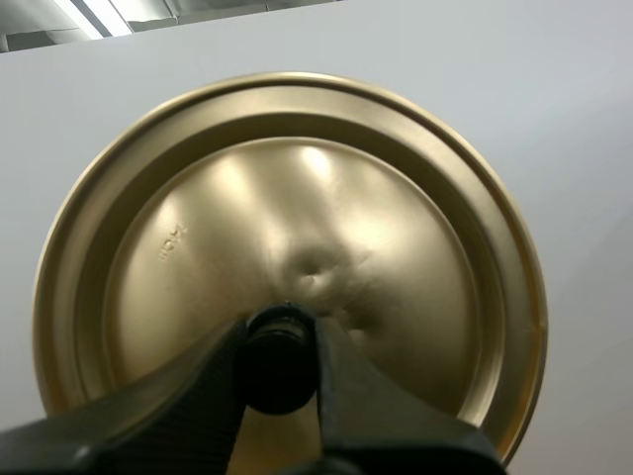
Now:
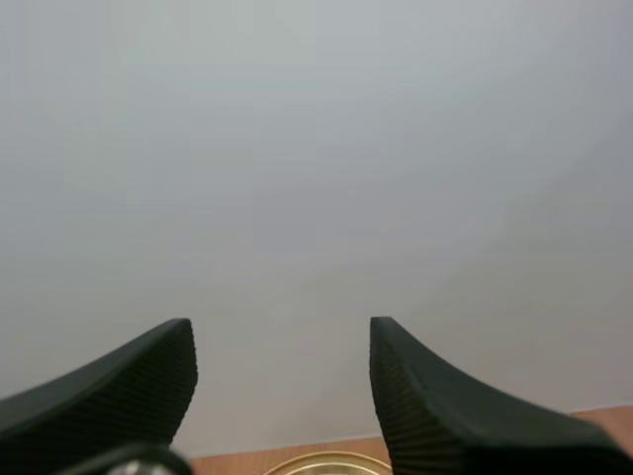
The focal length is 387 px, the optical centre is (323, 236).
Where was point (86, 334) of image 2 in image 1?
out of view
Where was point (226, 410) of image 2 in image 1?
out of view
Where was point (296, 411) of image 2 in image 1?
out of view
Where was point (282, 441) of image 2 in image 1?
out of view
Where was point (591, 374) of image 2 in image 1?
out of view
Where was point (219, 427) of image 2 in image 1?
out of view
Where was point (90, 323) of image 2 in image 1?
out of view
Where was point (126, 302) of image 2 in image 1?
out of view
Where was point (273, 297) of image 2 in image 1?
out of view
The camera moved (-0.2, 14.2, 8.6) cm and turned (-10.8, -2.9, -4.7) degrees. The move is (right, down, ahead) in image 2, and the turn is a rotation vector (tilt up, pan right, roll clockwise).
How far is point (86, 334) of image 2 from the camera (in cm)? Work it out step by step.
In image 1: out of view, so can't triangulate
Depth ≈ 44.0 cm
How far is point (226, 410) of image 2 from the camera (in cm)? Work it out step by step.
In image 1: out of view, so can't triangulate
Depth ≈ 46.6 cm
